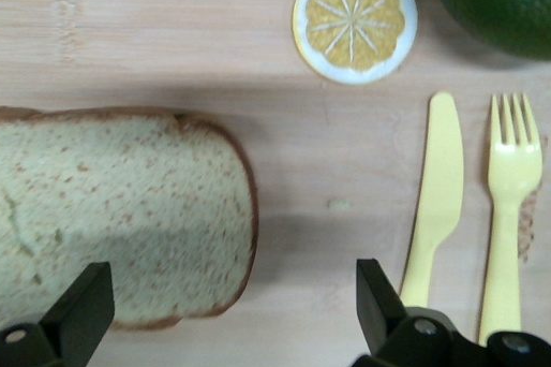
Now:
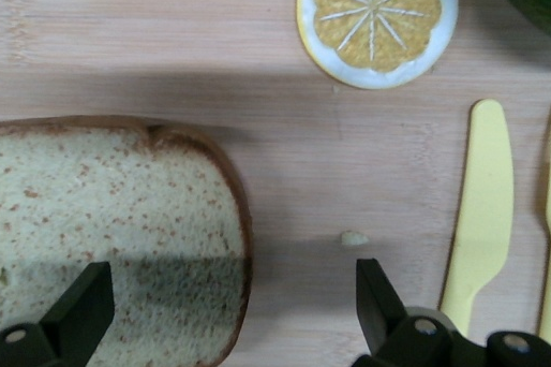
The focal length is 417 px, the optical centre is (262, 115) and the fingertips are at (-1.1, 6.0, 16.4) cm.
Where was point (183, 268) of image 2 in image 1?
[203, 227]
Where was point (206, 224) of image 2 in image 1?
[222, 191]
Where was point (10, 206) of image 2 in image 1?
[65, 178]
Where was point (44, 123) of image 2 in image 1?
[94, 112]
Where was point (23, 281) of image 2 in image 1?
[74, 240]
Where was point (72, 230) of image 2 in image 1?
[115, 197]
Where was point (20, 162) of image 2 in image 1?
[75, 143]
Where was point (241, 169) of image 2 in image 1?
[249, 148]
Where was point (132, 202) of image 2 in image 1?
[164, 174]
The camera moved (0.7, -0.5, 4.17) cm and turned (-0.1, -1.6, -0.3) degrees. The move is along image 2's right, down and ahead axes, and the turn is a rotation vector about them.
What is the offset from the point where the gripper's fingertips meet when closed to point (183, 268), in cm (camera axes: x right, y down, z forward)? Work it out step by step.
Match in image 1: (203, 227)
Lens distortion: small
With the camera's turn undone = (203, 227) rotated by (0.1, 1.6, 0.3) degrees = (214, 226)
Shift in y = 226 - 268 = -42 px
Pixels from centre = 226 - 115 = 111 px
Depth = (focal length × move down - pixels from centre × move ahead) / shift = (417 × (-0.5) - 111 × 4.17) / (-42) = (-208.5 - 462.87) / (-42) = -671.37 / (-42) = 16.0 cm
Right of the camera = (x - centre x) × depth / focal length = (183 - 262) × 16.0 / 417 = -3.0 cm
Down from the camera = (y - centre y) × depth / focal length = (268 - 115) × 16.0 / 417 = 5.9 cm
Offset = (right, down, depth) - fingertips = (-3.0, 5.9, 16.0) - (-1.1, 6.0, 16.4) = (-1.9, -0.1, -0.4) cm
Between the fingers? yes
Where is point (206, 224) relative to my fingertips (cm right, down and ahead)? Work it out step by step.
Match in image 1: (222, 191)
Lens distortion: small
With the camera's turn undone = (222, 191) rotated by (0.1, 1.6, 0.3) degrees = (233, 190)
Shift in y = 190 - 224 = -34 px
Pixels from centre = 190 - 115 = 75 px
Depth = (focal length × move down - pixels from centre × move ahead) / shift = (417 × (-0.5) - 75 × 4.17) / (-34) = (-208.5 - 312.75) / (-34) = -521.25 / (-34) = 15.3 cm
Right of the camera = (x - centre x) × depth / focal length = (206 - 262) × 15.3 / 417 = -2.1 cm
Down from the camera = (y - centre y) × depth / focal length = (224 - 115) × 15.3 / 417 = 4.0 cm
Offset = (right, down, depth) - fingertips = (-2.1, 4.0, 15.3) - (-1.1, 6.0, 16.4) = (-1.0, -2.0, -1.1) cm
Between the fingers? no
